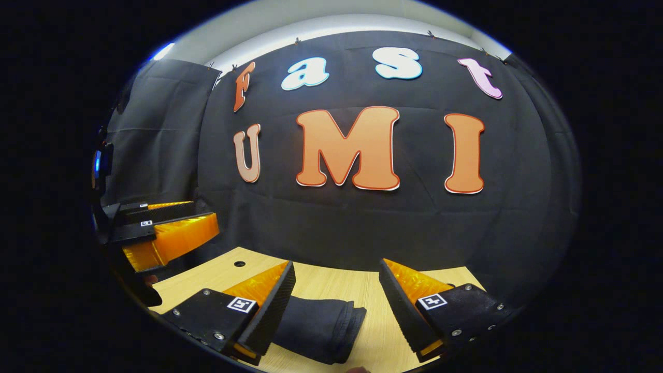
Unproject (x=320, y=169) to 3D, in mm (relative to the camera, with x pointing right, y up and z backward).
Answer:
(-40, 83, -565)

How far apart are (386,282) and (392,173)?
42.4cm

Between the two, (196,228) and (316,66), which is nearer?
(196,228)

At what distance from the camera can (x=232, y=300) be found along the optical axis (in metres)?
0.064

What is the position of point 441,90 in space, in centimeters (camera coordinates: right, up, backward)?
(39.6, 41.2, -39.8)

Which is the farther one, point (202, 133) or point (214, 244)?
point (214, 244)

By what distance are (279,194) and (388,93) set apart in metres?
0.603

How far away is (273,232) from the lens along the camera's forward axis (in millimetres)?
692

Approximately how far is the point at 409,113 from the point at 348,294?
0.703m

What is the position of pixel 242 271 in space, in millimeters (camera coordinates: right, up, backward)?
(-374, -383, -540)

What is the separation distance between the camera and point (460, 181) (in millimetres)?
419

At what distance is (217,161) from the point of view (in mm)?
764

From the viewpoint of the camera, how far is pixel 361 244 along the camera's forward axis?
1.869 feet

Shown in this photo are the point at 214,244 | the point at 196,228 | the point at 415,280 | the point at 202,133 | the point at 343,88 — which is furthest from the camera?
the point at 214,244

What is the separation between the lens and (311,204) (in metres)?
0.604

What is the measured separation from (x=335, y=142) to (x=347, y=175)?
5.16 inches

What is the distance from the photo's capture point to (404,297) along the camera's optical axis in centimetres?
7.8

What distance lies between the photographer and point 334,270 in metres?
0.606

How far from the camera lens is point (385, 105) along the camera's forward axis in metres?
0.468

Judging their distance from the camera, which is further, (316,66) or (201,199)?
(201,199)

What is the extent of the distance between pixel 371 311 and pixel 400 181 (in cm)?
46.1

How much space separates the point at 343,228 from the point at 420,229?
0.904 feet

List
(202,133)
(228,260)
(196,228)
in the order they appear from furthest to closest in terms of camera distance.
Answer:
1. (202,133)
2. (228,260)
3. (196,228)
